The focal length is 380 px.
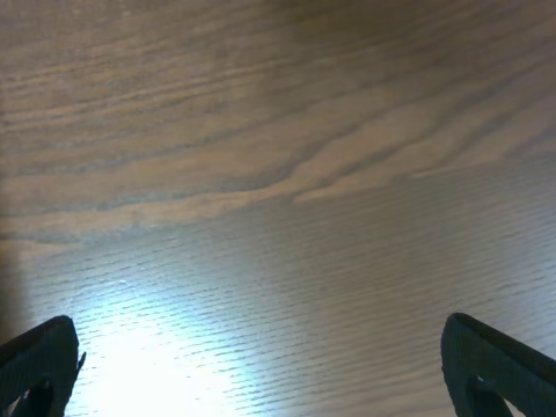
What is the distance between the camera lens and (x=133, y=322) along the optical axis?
0.244 m

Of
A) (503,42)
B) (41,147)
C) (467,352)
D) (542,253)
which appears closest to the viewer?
(467,352)

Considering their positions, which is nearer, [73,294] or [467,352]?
[467,352]

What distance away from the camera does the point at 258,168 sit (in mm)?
240

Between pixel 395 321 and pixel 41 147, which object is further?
pixel 395 321

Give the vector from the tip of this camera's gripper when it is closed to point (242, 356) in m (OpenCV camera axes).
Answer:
(-0.018, 0.066, 0.159)

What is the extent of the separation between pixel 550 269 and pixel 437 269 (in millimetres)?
81

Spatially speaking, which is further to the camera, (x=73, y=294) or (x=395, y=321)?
(x=395, y=321)

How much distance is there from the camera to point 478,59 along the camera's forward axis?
24.7 centimetres

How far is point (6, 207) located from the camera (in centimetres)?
22.6

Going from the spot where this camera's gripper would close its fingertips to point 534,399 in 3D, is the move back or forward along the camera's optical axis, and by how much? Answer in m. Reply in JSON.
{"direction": "back", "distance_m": 0.033}

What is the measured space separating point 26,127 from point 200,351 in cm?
18.2

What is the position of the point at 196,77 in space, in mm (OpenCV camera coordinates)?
(-51, -82, 229)

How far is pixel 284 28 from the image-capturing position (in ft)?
0.760

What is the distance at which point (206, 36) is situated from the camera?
22.7cm

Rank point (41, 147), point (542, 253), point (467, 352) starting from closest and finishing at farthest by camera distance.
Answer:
point (467, 352), point (41, 147), point (542, 253)

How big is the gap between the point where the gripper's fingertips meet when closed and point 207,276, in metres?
0.156

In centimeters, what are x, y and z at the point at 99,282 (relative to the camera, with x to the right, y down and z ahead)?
(-11.7, 4.8, 23.8)

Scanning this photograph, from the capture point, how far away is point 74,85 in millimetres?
222

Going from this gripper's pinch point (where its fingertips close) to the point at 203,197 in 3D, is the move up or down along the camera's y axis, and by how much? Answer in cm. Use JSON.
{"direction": "up", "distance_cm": 4.1}

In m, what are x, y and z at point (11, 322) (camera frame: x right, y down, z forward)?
(-0.176, 0.075, 0.235)

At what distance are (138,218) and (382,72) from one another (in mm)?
181

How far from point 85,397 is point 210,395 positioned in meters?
0.085

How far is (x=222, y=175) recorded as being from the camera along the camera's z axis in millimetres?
238

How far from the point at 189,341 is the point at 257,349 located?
0.046 metres

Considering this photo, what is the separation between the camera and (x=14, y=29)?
214 millimetres

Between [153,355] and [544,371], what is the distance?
23.5 centimetres
